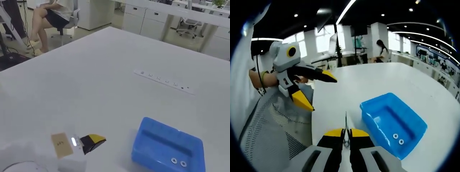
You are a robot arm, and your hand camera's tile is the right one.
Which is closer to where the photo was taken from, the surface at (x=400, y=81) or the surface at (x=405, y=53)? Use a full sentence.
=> For the surface at (x=400, y=81) versus the surface at (x=405, y=53), closer to the camera is the surface at (x=400, y=81).
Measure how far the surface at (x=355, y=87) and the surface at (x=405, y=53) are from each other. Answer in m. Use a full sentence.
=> The surface at (x=405, y=53) lies at a distance from the surface at (x=355, y=87) of about 5.513 m.
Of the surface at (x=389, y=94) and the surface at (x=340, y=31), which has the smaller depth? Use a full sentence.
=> Comparing the surface at (x=389, y=94) and the surface at (x=340, y=31), the smaller distance from the camera belongs to the surface at (x=389, y=94).
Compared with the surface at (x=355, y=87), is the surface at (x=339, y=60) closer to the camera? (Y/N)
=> N
